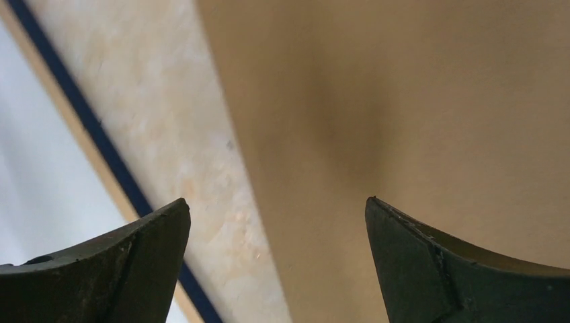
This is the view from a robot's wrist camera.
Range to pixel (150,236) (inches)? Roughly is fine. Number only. 4
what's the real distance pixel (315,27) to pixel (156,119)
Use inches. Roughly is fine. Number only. 6
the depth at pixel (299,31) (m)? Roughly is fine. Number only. 0.19
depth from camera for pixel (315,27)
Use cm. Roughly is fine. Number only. 19
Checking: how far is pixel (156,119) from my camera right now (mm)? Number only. 239
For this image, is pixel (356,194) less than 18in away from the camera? yes
